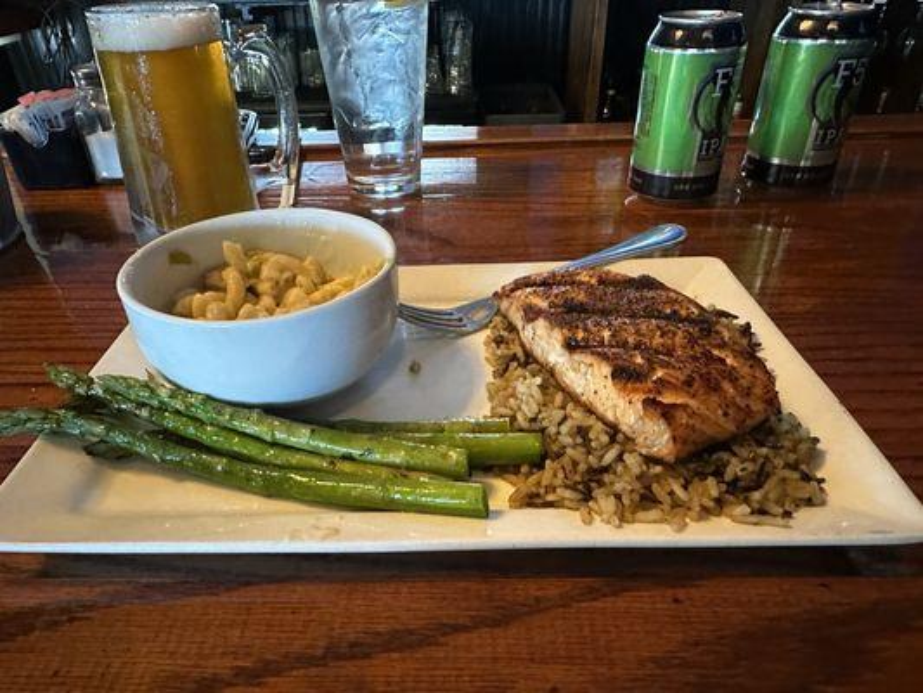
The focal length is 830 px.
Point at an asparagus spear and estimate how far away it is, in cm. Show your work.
Position in the image: (213, 432)
Endpoints: (51, 376), (414, 473)
Span in the image = sqrt((414 - 51)^2 + (473 - 376)^2) = 376 px
Physical span ≈ 14.3 cm
Distance = focal length * physical span / span in the image = 830 * 14.3 / 376 = 31.6 cm
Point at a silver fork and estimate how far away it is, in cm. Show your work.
Position in the image: (487, 304)
Endpoints: (407, 321), (684, 231)
Span in the image = sqrt((684 - 407)^2 + (321 - 231)^2) = 291 px
Physical span ≈ 14.5 cm
Distance = focal length * physical span / span in the image = 830 * 14.5 / 291 = 41.4 cm
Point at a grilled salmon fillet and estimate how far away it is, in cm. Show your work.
Position in the image: (645, 357)
Endpoints: (503, 288), (766, 416)
Span in the image = sqrt((766 - 503)^2 + (416 - 288)^2) = 292 px
Physical span ≈ 12.1 cm
Distance = focal length * physical span / span in the image = 830 * 12.1 / 292 = 34.4 cm
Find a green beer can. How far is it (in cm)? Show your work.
Position in the image: (686, 103)
Endpoints: (665, 198), (707, 11)
Span in the image = sqrt((707 - 665)^2 + (198 - 11)^2) = 192 px
Physical span ≈ 11.7 cm
Distance = focal length * physical span / span in the image = 830 * 11.7 / 192 = 50.6 cm
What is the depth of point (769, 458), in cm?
30.6
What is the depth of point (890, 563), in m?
0.281
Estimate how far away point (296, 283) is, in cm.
37.3
